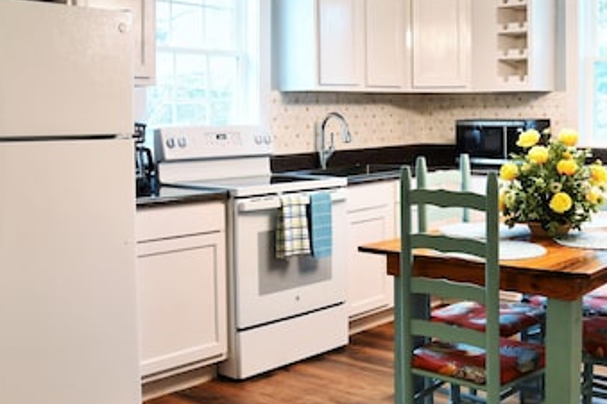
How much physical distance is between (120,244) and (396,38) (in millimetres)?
2540

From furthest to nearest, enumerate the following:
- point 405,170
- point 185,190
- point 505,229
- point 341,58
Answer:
point 341,58
point 185,190
point 505,229
point 405,170

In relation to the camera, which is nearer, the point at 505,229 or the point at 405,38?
the point at 505,229

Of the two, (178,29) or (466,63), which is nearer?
(178,29)

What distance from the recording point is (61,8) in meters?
2.96

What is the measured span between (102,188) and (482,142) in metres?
2.86

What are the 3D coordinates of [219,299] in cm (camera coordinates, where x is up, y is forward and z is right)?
(-42, 381, -36)

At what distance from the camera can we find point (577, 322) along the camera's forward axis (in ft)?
8.24

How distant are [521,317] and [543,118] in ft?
8.15

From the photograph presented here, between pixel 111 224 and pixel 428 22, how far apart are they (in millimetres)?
2761

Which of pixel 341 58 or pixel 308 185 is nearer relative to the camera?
pixel 308 185

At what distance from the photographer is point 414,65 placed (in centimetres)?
520

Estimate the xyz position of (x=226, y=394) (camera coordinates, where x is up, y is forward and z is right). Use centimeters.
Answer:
(-81, 373, -32)

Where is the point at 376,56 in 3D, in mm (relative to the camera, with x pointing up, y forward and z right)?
(870, 5023, 437)

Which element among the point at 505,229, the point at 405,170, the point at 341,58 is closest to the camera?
the point at 405,170

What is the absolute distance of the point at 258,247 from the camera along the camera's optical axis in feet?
12.7

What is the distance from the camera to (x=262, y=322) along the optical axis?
391 cm

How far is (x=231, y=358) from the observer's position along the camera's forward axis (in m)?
3.88

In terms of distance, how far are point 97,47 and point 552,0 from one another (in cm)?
309

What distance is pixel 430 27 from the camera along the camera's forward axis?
520 cm

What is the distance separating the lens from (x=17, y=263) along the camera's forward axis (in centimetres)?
295

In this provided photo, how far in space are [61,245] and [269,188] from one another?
1.07m

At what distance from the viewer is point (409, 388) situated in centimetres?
275
